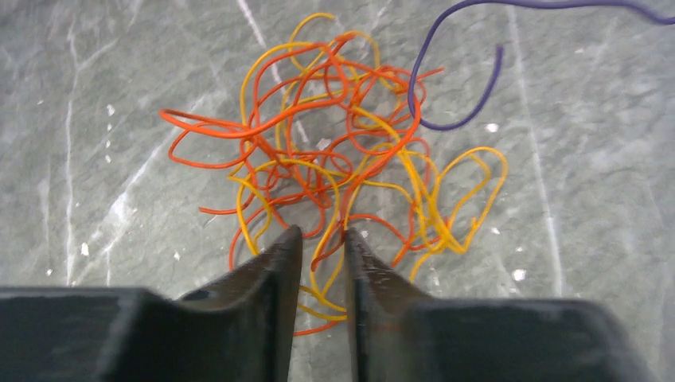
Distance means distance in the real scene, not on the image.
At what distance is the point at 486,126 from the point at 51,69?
27.5 cm

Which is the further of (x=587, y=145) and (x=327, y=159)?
(x=587, y=145)

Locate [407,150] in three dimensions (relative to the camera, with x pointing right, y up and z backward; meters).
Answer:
(0.044, 0.026, -0.213)

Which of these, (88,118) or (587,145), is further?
(587,145)

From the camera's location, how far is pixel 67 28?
213 mm

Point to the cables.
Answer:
[342,158]

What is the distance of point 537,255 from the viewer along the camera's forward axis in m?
0.208

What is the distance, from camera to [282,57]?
0.223 m

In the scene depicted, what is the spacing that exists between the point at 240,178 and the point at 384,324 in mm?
170

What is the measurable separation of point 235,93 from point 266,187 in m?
0.064

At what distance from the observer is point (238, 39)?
0.223 metres

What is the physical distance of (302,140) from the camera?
0.211 meters

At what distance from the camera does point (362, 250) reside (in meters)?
0.113

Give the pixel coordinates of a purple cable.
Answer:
(411, 89)

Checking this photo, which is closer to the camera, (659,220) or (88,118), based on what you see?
(88,118)

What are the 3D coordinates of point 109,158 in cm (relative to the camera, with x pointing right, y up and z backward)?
(-13.2, 2.0, -19.7)

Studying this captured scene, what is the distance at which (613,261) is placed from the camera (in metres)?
0.212

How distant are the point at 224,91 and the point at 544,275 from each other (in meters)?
0.226

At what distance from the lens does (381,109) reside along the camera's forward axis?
221 mm
